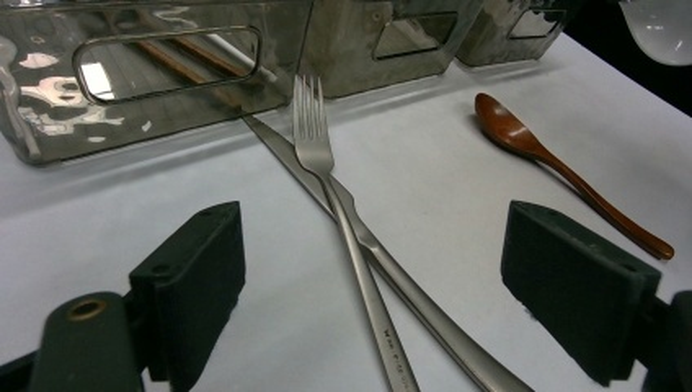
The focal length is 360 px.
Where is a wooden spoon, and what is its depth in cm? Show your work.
Location: (505, 131)
Endpoints: (475, 104), (659, 259)
Size in the image = sqrt((659 - 475)**2 + (259 - 104)**2) = 241 px
Actual size ~ 17.4 cm
Distance = focal length * actual size / size in the image = 360 * 17.4 / 241 = 26.0 cm
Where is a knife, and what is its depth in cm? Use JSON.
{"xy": [492, 376], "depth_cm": 16.5}
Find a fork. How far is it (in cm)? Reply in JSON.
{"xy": [310, 136], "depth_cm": 22.8}
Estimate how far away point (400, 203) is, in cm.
22.0
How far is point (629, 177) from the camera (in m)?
0.319
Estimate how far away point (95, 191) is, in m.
0.168
